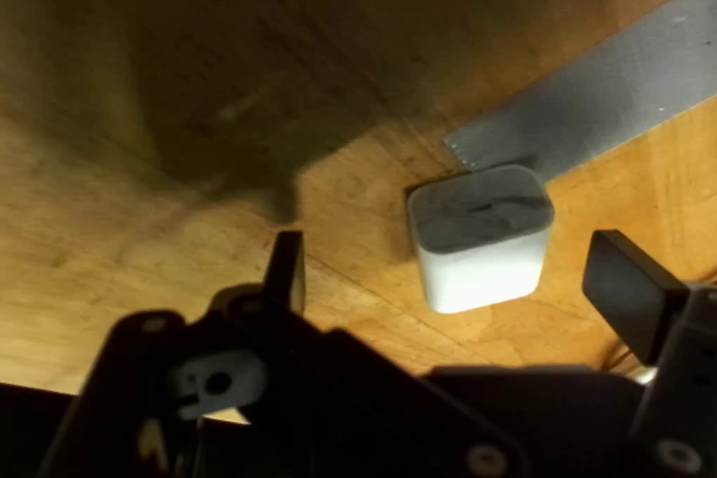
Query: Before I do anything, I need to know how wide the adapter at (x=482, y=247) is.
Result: It's about 40mm across.
